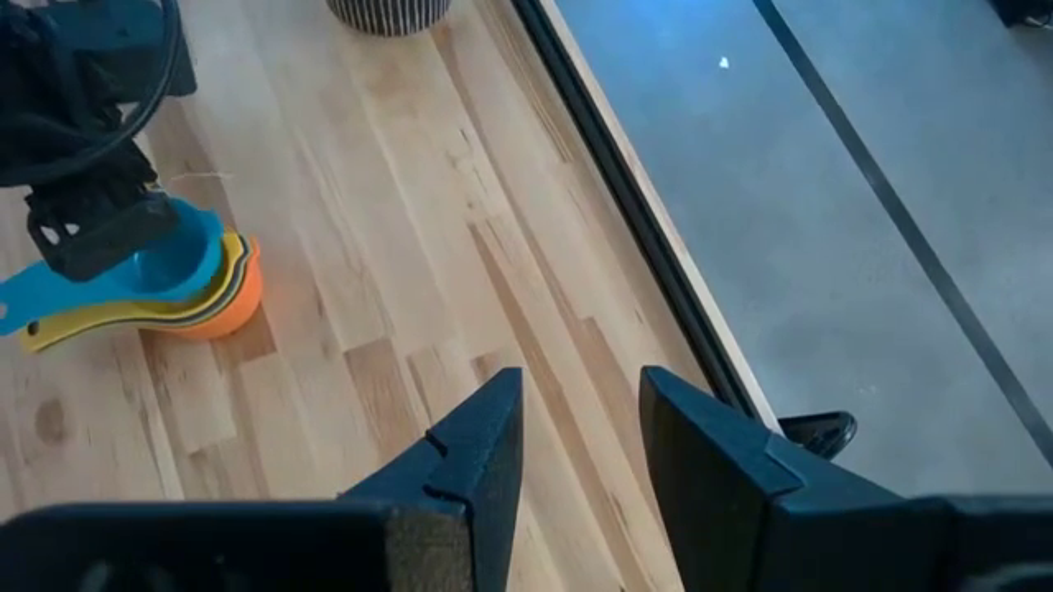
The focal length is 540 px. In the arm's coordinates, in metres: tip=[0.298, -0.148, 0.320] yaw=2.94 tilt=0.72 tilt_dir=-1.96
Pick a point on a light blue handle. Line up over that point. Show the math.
Light blue handle: at (162, 277)
Where the gripper would land: (482, 465)
Gap right in the image ≈ -0.222 m
Gap up in the image ≈ 0.111 m
Image right, in the arm's axes = (cos(yaw), sin(yaw)) = (cos(2.94), sin(2.94)) = (-0.980, 0.200)
Image up, in the arm's axes = (-sin(yaw), cos(yaw)) = (-0.200, -0.980)
Move = gap right · image right + gap up · image up = -0.222 · (-0.980, 0.200) + 0.111 · (-0.200, -0.980) = (0.195, -0.153) m
New position = tip + move = (0.298, -0.148) + (0.195, -0.153) = (0.493, -0.301) m
Length of the move = √(0.195² + (-0.153)²) = 0.248 m
Lined up before the move (within 0.02 m)? 0.248 ≥ 0.02, so no
